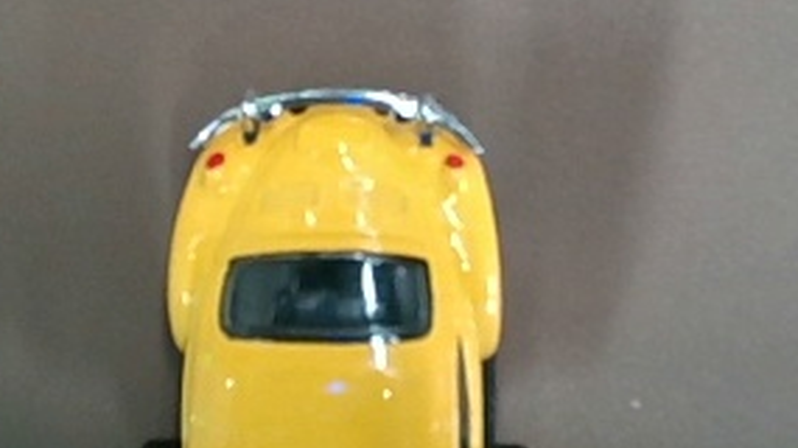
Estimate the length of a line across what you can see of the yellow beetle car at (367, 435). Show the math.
Actual size ≈ 3.9 cm
Edges: (183, 435), (485, 435)
Apparent size = 485 - 183 = 302 px
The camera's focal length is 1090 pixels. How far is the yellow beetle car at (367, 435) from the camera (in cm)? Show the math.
Depth = focal length * actual size / apparent size = 1090 * 3.9 / 302 = 14.1 cm
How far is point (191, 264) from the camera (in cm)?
14.3
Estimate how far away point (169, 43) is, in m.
0.161
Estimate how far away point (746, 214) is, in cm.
16.6
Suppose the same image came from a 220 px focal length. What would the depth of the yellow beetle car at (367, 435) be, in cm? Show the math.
Depth = focal length * actual size / apparent size = 220 * 3.9 / 302 = 2.8 cm
